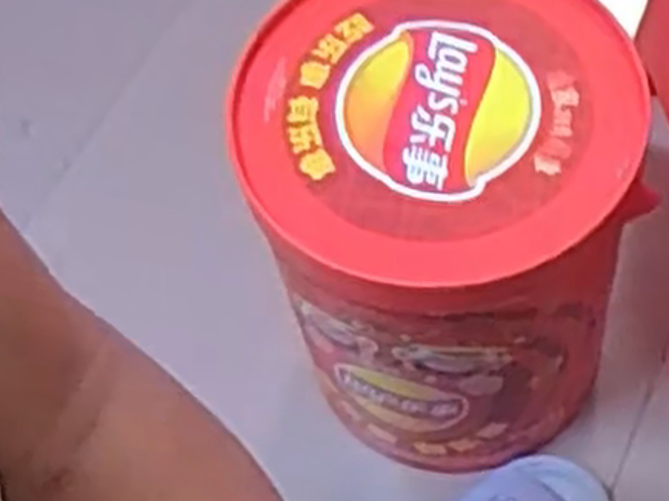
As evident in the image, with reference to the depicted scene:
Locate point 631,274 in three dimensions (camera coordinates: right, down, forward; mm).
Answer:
(283, 23, 1080)

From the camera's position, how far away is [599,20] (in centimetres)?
71.9

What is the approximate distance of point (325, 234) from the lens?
665 mm

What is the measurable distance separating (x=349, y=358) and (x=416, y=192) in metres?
0.156

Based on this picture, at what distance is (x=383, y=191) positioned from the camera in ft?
2.240

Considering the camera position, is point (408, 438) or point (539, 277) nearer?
point (539, 277)

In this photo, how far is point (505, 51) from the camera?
28.24 inches

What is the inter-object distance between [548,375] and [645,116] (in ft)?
0.721

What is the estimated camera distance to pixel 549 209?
66.6 cm

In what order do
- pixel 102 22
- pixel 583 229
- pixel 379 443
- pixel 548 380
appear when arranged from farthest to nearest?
pixel 102 22
pixel 379 443
pixel 548 380
pixel 583 229

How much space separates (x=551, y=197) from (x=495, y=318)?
8.1 centimetres

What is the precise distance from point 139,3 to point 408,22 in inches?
32.89

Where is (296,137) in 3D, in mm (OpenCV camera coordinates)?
(-23, -69, 706)

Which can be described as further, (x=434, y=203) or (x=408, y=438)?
(x=408, y=438)

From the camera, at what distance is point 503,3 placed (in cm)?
75.3

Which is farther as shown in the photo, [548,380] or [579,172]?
[548,380]

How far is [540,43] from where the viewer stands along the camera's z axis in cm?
73.3

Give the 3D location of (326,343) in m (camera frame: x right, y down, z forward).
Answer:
(-0.005, 0.063, 0.793)

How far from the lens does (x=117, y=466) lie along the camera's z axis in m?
0.355

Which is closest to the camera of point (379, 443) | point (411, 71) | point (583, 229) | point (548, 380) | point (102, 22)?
point (583, 229)

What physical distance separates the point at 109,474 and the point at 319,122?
39.2 centimetres

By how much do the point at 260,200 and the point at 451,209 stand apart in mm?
112

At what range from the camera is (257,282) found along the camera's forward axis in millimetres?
1684
